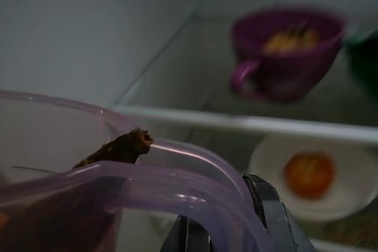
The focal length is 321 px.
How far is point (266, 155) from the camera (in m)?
0.422
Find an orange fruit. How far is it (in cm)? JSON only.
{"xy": [311, 174], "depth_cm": 38.9}
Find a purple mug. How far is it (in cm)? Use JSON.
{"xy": [287, 52], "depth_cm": 25.4}
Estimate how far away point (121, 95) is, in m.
0.357
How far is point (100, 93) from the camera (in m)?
0.325
